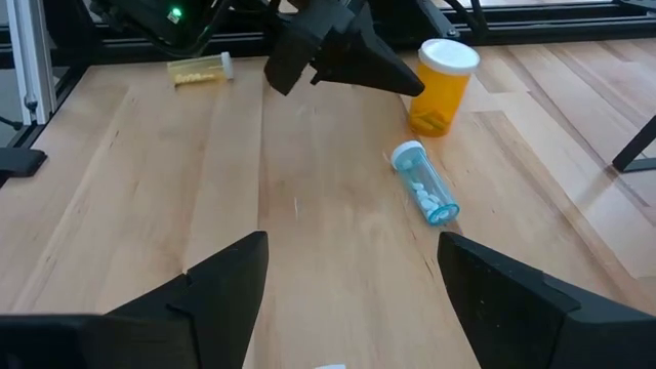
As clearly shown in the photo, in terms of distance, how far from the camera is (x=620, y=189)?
0.25 meters

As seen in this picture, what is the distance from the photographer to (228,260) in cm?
8.1

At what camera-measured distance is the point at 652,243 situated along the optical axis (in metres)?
0.22

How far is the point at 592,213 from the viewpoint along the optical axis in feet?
0.78

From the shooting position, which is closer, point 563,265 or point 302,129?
point 563,265

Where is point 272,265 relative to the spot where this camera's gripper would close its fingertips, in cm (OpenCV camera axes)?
(-4.4, 3.2, 10.0)

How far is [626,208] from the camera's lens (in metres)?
0.24

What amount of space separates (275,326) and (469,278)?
0.13m

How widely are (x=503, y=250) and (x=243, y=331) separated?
0.19m

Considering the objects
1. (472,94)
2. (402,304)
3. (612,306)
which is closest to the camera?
(612,306)

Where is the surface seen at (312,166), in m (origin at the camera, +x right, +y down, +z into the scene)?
(-0.011, -0.016, 0.268)

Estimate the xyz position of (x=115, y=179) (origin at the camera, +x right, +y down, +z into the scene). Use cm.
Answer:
(-16.4, -0.5, 25.8)

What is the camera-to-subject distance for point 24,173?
0.26m

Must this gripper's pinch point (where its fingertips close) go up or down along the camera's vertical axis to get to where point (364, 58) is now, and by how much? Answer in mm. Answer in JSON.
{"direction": "up", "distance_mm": 102}

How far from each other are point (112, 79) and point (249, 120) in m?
0.18

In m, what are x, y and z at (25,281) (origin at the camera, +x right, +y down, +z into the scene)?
(-0.183, 0.058, 0.201)

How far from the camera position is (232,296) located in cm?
7.6

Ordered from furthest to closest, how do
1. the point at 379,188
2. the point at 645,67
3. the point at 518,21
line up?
the point at 518,21 > the point at 645,67 > the point at 379,188

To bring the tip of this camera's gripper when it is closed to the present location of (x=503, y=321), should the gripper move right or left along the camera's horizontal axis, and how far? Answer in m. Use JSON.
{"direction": "right", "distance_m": 0.029}

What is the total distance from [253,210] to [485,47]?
0.35m

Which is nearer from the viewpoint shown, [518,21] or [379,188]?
[379,188]

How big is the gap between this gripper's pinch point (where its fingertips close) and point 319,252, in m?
0.11

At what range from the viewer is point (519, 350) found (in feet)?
0.23

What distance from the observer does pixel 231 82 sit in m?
0.35

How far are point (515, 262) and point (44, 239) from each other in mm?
274

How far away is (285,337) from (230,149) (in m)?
0.16
